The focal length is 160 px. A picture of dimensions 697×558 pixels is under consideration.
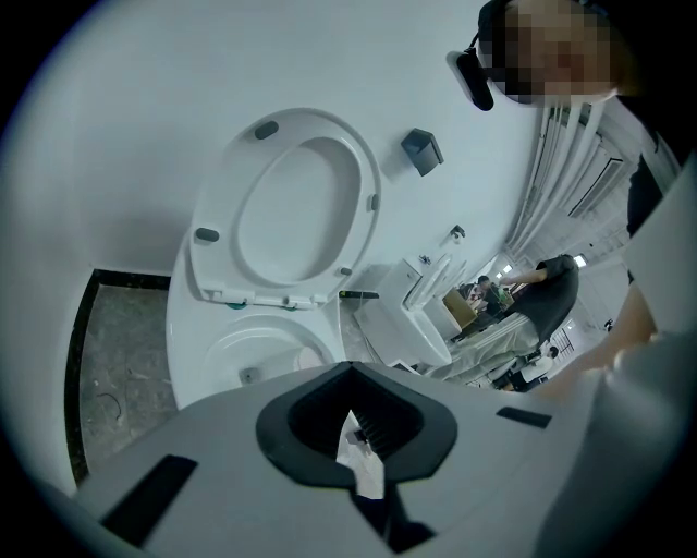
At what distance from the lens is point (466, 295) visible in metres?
1.892

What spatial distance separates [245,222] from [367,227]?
0.269 metres

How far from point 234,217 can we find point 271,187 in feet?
0.268

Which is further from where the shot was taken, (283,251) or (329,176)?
(283,251)

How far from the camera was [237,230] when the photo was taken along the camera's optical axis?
243 mm

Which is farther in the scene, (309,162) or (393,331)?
(393,331)

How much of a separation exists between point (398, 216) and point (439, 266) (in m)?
0.376

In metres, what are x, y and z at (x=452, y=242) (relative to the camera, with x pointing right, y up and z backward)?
(1.049, 0.389, -1.458)

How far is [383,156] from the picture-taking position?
0.564 meters

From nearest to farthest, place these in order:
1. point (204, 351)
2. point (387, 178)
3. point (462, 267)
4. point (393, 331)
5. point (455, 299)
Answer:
point (204, 351) → point (387, 178) → point (393, 331) → point (462, 267) → point (455, 299)

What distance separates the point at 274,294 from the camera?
376 mm

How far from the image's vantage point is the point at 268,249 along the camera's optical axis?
317mm

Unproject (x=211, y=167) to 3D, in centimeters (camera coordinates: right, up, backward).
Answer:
(-19.5, 16.5, -16.9)

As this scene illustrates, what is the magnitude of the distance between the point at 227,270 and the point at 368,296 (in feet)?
3.301

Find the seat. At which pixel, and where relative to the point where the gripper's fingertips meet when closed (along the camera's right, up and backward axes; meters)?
(234, 180), offset (-0.179, 0.208, -0.089)

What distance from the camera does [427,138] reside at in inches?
18.68

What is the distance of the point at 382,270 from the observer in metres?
1.175

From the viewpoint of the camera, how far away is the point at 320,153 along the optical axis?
0.859 ft
